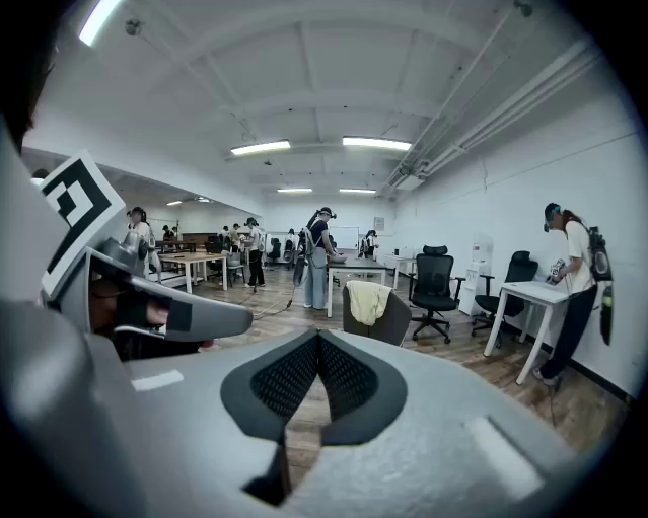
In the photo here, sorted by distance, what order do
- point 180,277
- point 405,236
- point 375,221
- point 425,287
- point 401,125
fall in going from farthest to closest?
point 375,221 > point 405,236 > point 180,277 > point 401,125 > point 425,287

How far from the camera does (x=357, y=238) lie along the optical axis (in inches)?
226.18

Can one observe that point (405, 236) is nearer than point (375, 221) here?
Yes

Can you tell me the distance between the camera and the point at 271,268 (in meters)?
5.412

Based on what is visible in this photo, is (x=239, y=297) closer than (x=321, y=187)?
Yes

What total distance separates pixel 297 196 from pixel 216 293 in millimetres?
4625

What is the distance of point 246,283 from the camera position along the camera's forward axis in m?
3.253

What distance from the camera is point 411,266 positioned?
4.374 meters

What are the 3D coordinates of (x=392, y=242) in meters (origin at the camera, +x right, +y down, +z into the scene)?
(2.702, -0.628, 5.700)

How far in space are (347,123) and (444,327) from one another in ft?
12.502

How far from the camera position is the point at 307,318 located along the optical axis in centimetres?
195.6

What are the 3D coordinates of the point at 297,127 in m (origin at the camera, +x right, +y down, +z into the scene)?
(-0.544, -2.761, 2.582)

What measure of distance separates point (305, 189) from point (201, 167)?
3052mm

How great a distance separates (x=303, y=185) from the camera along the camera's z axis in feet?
16.730

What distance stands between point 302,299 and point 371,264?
1.325 m

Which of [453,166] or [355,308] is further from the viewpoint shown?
[453,166]

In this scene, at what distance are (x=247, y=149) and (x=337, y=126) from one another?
182.5 centimetres

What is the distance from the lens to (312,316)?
2014 millimetres

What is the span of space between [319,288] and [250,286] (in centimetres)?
180.0

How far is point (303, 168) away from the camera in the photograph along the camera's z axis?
4.313 metres

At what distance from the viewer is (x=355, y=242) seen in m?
5.755

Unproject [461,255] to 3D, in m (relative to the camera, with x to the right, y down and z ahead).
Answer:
(2.570, -0.043, 2.305)

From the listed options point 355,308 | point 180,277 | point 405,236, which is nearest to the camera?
point 355,308
